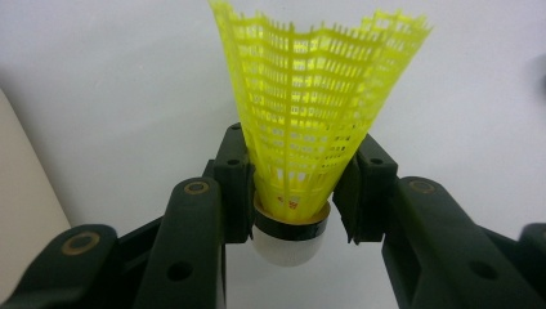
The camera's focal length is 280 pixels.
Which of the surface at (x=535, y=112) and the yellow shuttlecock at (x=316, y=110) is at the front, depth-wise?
Going with the yellow shuttlecock at (x=316, y=110).
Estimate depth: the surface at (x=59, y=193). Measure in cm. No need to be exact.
Maybe 14 centimetres.
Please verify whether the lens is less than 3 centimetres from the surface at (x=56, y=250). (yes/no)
No.
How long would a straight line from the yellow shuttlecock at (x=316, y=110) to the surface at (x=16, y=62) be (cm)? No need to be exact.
Around 15 centimetres.
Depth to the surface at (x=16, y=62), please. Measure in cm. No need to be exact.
Depth: 13 centimetres.
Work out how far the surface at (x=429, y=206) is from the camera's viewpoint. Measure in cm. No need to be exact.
Approximately 7 centimetres.
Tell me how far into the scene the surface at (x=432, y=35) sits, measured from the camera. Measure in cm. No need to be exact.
Around 14 centimetres.
